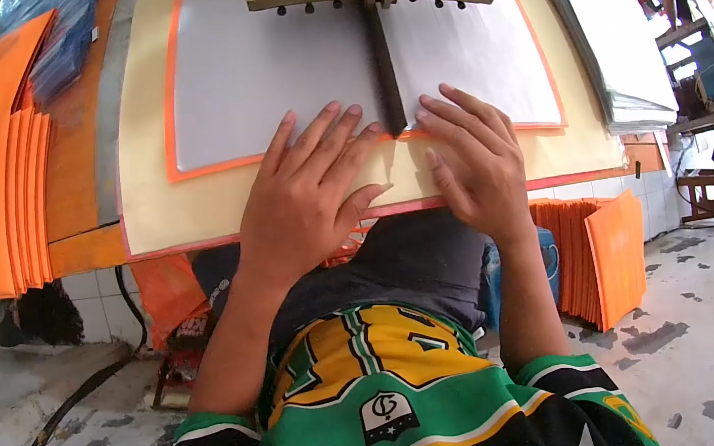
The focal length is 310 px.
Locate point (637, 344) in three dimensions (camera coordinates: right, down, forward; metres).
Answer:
(0.729, 0.306, 0.505)

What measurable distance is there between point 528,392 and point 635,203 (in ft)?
2.666

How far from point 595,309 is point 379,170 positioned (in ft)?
2.681

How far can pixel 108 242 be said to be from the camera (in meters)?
0.286

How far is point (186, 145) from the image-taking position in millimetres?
280

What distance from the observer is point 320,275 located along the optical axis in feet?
1.761

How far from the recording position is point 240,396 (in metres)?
0.296

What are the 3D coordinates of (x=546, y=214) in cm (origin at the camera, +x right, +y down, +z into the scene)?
(64.0, -3.1, 90.9)

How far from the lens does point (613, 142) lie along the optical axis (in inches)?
13.87

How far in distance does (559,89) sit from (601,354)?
2.097ft

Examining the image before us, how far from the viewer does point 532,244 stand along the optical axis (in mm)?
311

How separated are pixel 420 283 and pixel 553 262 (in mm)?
453

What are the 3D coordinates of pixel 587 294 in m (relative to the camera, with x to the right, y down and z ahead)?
(0.694, 0.208, 0.727)

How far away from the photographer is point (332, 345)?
0.357 metres

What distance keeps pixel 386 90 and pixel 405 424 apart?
12.43 inches

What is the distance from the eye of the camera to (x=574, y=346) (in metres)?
0.650

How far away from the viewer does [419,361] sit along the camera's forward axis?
1.024 ft

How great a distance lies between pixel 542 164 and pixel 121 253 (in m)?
0.522
